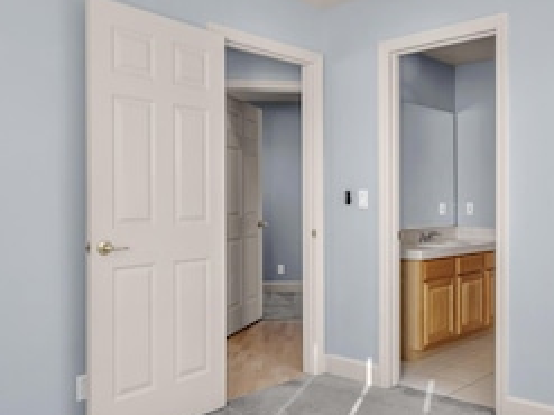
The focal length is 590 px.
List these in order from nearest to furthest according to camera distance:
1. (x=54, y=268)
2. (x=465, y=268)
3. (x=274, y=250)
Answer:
(x=54, y=268) → (x=465, y=268) → (x=274, y=250)

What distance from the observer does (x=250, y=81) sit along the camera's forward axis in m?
5.15

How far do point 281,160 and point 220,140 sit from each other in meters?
3.40

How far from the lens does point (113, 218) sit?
2.97m

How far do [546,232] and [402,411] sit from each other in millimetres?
1290

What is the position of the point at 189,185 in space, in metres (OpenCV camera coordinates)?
(-0.45, -0.12, 3.29)

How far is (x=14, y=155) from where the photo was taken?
2784mm

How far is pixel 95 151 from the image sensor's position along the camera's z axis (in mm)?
2894

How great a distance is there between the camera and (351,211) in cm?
397

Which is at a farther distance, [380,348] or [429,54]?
[429,54]

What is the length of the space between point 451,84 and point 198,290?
11.2 ft

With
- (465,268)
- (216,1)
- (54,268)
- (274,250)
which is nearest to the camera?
(54,268)

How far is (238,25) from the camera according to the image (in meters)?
3.63

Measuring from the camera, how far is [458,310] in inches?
179

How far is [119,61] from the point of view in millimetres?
3004

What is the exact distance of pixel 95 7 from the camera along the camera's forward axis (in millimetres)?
2906

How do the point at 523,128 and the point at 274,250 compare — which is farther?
the point at 274,250

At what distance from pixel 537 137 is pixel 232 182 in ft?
10.2

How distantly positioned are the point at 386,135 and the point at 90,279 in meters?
1.97

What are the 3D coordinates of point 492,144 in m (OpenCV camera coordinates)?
(1.99, -0.57, 5.17)

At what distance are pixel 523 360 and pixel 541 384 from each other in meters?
0.15

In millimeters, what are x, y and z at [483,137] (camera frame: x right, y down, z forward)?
(1935, -644, 5247)

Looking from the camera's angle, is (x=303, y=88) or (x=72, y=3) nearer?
(x=72, y=3)
